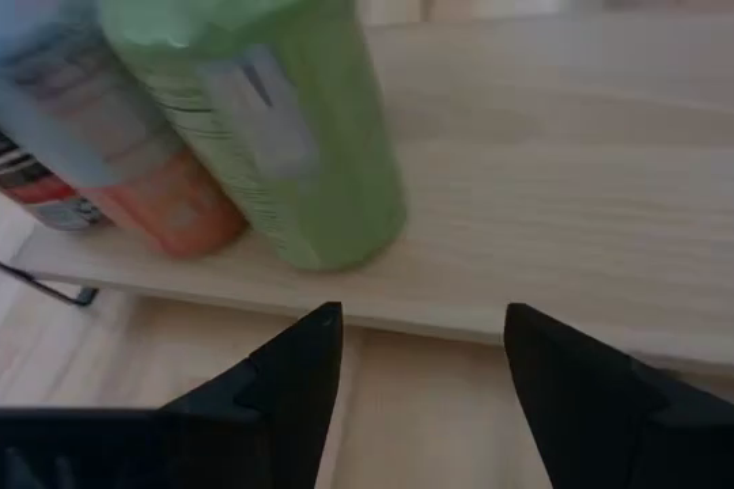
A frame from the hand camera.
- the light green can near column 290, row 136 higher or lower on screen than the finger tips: Higher.
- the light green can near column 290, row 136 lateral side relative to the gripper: Left.
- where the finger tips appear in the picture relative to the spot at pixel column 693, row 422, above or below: Above.
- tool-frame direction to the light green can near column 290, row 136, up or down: Up.
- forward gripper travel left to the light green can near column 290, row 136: 0.032 m.
